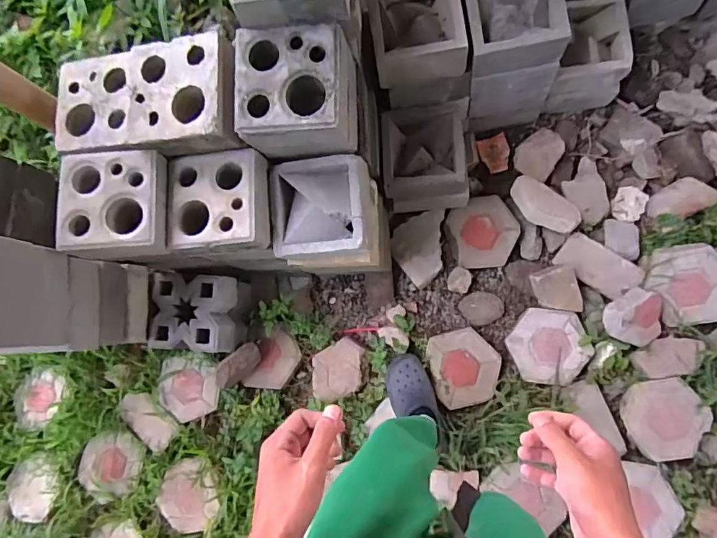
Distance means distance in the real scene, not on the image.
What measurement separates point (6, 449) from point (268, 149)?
1215mm

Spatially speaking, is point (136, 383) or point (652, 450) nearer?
point (652, 450)

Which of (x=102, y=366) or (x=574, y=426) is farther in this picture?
(x=102, y=366)

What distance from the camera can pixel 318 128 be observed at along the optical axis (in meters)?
0.858

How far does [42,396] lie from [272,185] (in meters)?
1.068

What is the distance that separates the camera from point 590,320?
1.251m

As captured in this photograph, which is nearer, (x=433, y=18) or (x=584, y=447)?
(x=584, y=447)

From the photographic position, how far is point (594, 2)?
1162 millimetres

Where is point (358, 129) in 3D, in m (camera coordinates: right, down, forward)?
(0.000, -0.298, 1.003)

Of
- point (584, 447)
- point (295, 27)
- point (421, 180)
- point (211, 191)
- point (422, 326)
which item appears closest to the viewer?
point (584, 447)

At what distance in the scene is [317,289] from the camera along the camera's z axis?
4.660 ft

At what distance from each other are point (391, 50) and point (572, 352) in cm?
86.9

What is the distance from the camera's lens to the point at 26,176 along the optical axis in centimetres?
112.0

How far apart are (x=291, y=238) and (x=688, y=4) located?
1196 millimetres

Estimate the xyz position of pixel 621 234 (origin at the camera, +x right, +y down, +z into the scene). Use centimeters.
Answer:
(69.2, -9.1, 124.1)

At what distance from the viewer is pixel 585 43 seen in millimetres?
1145

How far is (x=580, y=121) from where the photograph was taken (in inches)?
52.68

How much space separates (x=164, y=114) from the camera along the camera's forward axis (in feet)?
2.955

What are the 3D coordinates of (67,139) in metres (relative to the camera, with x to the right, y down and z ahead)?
(-0.610, -0.272, 0.987)

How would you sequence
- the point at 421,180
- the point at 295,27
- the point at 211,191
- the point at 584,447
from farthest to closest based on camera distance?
the point at 421,180
the point at 211,191
the point at 295,27
the point at 584,447

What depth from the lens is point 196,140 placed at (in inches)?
36.30

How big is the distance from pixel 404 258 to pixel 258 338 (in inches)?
19.13

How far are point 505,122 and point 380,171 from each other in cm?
41.3
